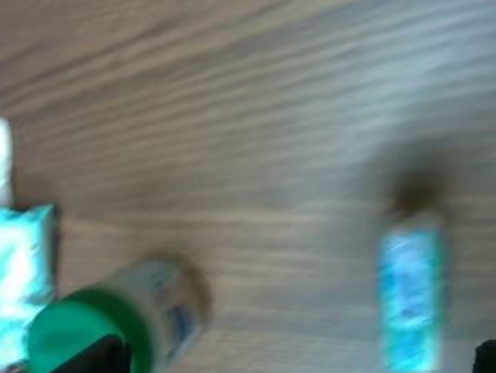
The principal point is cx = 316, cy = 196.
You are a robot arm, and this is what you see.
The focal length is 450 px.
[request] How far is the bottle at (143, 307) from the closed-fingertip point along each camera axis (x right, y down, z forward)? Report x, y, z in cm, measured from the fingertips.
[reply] (-9.4, 2.5, 14.9)
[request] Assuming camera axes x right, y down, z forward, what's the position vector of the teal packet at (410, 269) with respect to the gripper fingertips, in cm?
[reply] (4.4, -0.1, 11.3)
